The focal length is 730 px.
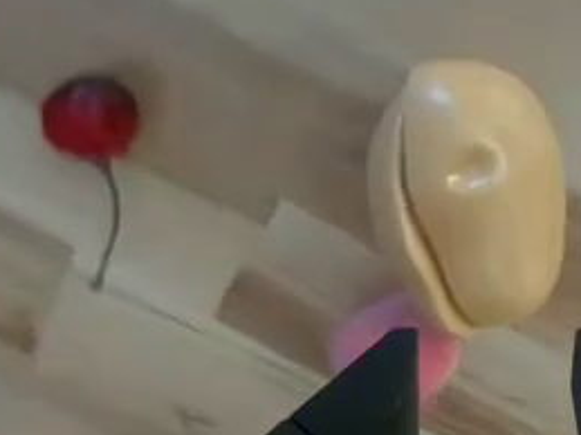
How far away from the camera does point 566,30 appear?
154 mm

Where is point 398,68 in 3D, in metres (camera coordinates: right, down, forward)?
(0.025, -0.034, 0.167)

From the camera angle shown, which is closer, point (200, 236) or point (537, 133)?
point (537, 133)

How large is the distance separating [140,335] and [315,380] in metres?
0.051

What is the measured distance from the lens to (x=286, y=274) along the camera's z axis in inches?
7.85

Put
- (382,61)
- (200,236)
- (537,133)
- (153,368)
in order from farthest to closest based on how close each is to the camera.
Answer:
(153,368), (200,236), (382,61), (537,133)

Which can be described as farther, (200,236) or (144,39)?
(200,236)

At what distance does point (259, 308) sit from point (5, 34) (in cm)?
9.0

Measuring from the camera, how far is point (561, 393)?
195 millimetres

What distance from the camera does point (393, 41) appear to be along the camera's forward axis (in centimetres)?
16.5

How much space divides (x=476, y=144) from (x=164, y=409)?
0.455ft

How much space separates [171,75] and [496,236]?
0.088m

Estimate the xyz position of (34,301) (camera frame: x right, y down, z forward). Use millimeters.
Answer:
(-70, 24, 222)

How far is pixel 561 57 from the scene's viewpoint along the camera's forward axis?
0.513 ft

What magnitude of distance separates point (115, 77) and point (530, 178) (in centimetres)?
10.3

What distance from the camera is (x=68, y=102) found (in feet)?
0.577

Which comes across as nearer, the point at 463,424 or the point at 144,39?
the point at 144,39

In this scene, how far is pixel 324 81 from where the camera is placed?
173 millimetres

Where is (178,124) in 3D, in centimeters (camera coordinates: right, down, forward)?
(-2.6, -2.3, 18.7)

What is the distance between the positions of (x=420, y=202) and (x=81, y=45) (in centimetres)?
9.3

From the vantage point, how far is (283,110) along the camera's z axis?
0.179 meters

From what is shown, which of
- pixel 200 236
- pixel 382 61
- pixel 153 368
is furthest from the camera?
pixel 153 368

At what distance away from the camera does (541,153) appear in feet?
0.462
